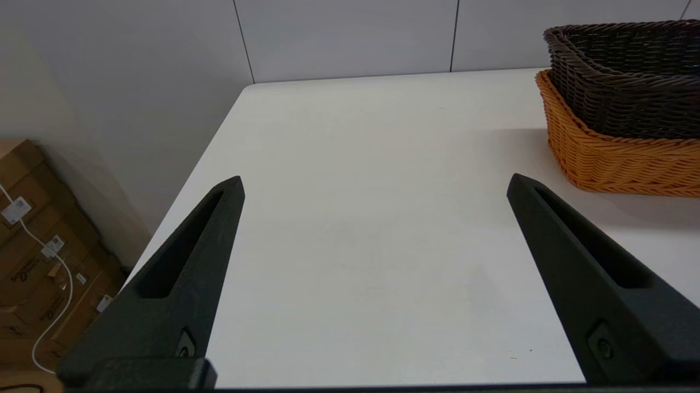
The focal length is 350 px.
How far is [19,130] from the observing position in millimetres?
845

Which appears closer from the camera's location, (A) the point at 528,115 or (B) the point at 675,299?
(B) the point at 675,299

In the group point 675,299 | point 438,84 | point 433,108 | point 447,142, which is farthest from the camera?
point 438,84

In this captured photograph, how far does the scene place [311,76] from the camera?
723 millimetres

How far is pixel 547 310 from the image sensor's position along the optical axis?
30.8 cm

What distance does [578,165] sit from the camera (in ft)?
1.353

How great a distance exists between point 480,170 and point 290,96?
0.387m

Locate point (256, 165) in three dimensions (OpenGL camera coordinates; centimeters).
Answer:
(-14.1, 5.2, -50.2)

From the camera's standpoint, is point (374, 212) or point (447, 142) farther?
point (447, 142)

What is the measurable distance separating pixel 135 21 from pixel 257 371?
689mm

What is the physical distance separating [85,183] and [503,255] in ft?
3.518

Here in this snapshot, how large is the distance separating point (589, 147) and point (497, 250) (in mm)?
154

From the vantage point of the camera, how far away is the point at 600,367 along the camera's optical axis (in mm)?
79

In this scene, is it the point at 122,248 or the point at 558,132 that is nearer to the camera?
the point at 558,132

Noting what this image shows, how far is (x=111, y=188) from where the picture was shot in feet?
3.145

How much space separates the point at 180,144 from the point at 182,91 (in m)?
0.142

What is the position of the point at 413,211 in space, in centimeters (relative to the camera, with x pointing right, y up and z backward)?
(6.8, -1.2, -41.5)

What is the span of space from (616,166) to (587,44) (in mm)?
195

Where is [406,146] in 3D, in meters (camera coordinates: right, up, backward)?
(0.075, 0.081, -0.518)

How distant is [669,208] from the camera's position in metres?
0.393

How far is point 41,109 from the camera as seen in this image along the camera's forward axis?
805 millimetres

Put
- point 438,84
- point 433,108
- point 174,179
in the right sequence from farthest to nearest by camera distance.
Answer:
point 174,179, point 438,84, point 433,108

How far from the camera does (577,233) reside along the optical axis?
0.098 metres
